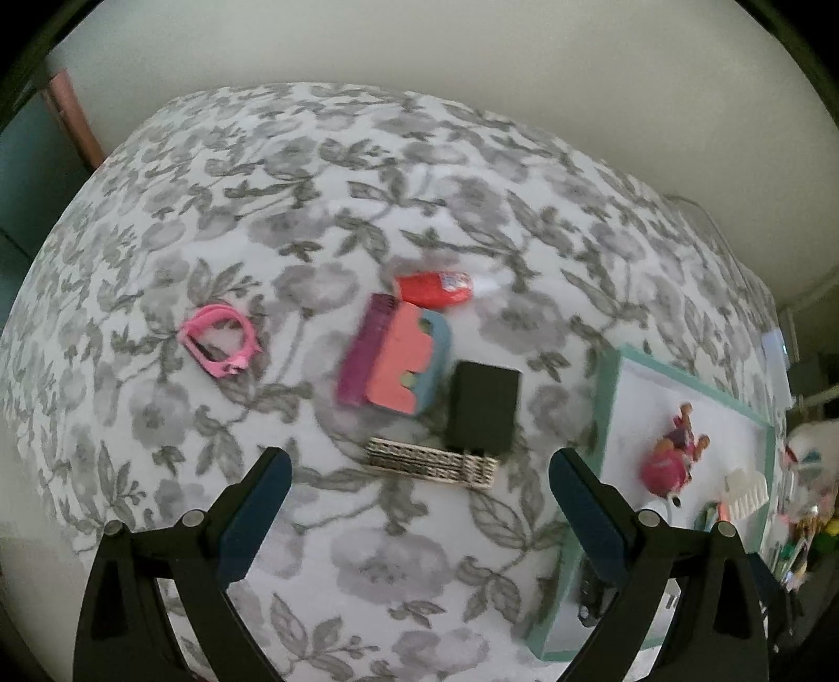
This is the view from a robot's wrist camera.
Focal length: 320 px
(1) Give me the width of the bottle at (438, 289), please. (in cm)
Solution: roughly 2.5 cm
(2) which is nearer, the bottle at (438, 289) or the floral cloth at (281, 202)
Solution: the bottle
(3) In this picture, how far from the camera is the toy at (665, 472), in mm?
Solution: roughly 171 mm
